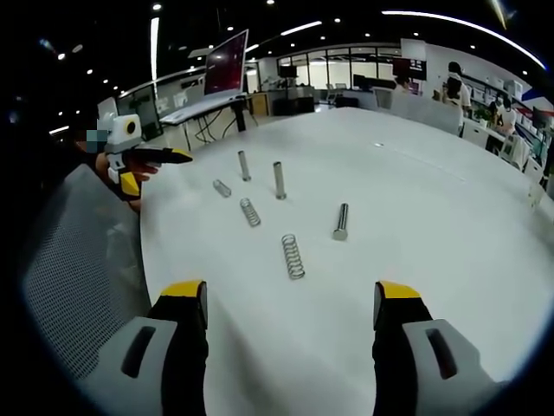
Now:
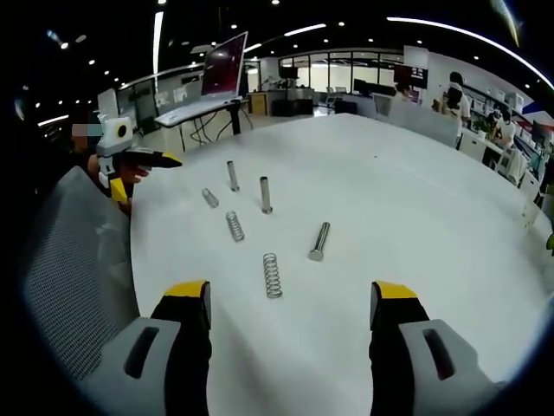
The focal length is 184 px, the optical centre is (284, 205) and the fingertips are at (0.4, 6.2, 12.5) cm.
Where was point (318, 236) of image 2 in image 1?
[339, 216]
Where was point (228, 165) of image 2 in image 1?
[240, 155]
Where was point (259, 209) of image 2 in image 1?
[273, 195]
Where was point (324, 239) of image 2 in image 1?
[345, 219]
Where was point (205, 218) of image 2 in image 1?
[218, 208]
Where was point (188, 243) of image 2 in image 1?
[202, 232]
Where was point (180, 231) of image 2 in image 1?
[193, 221]
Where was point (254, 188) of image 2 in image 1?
[267, 176]
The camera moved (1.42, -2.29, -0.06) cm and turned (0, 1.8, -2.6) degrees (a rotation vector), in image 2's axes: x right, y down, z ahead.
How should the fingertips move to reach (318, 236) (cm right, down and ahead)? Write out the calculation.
Match in image 1: (339, 216)
Lens distortion: small
Without the rotation = (339, 216) rotated by (0, -1.8, 2.6) degrees = (332, 218)
Disparity in y = 218 - 236 = -18 px
Pixels from centre = 218 - 205 = 13 px
Depth = (focal length · move down - pixels from centre · move ahead) / disparity = (184 · (-2.29) - 13 · (-0.06)) / (-18) = (-421.36 - (-0.78)) / (-18) = -420.58 / (-18) = 23.4 cm
Right of the camera ≈ 4.5 cm
Down from the camera ≈ 4.1 cm
From the fingertips = (right, down, depth) - fingertips = (4.5, 4.1, 23.4) - (0.4, 6.2, 12.5) = (4.1, -2.1, 10.9) cm
Between the fingers? no
